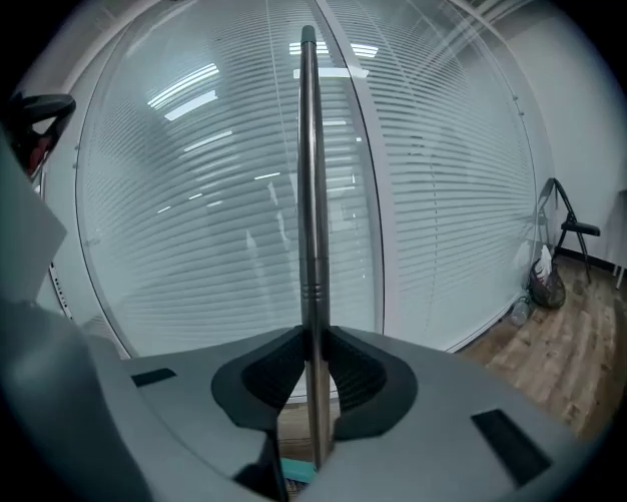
Prompt: I'm wondering how far the point at (262, 197) is from the point at (341, 308). (Unit: mm) Just the number.
Response: 295

Prompt: distance from camera to the point at (203, 196)? (Unit: mm) Just the number.
Response: 260

Prompt: Distance from the point at (203, 196) to the point at (275, 199)? (Unit: mm) Just the number.
Response: 154

Prompt: Quick one: depth of the point at (275, 199)? (Unit: mm) Just the number.
Response: 274

Prompt: Could you tell me how far apart the point at (245, 271) and the point at (256, 274) really are? (Unit: mm) Just the number.
Response: 25

